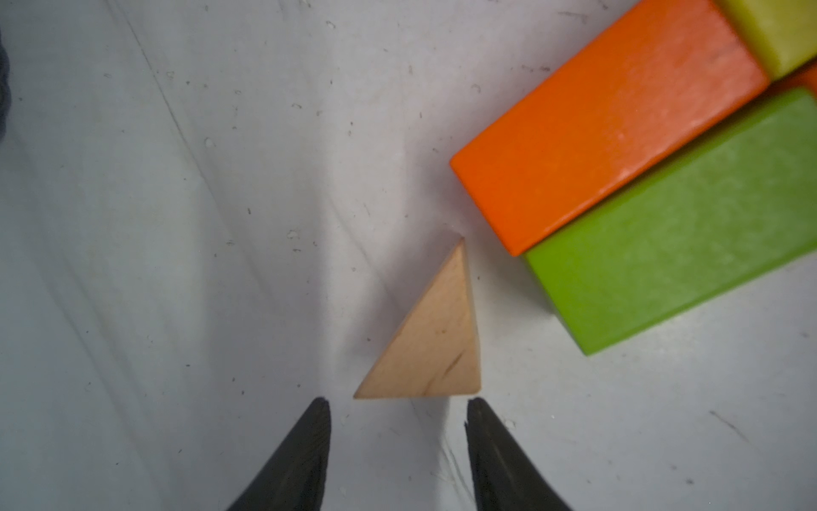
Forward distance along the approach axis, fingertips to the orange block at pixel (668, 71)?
8 millimeters.
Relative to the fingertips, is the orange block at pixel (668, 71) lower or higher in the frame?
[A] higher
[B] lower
A
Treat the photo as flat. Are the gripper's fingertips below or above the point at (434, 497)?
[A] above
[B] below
A
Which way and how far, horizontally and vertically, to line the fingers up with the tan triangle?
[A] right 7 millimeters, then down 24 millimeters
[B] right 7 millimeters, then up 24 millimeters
B
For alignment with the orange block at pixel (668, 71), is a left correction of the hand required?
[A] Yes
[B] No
B
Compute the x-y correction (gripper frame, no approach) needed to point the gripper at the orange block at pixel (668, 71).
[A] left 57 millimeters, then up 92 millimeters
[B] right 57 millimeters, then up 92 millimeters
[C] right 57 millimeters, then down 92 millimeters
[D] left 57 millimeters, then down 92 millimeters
B
